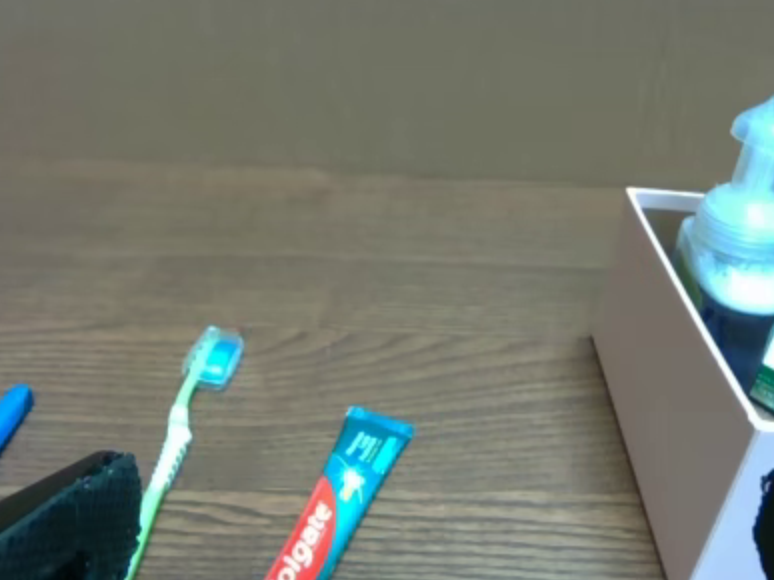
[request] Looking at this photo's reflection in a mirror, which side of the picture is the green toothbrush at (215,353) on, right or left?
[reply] right
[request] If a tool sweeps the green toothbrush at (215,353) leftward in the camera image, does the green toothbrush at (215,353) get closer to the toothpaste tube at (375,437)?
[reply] no
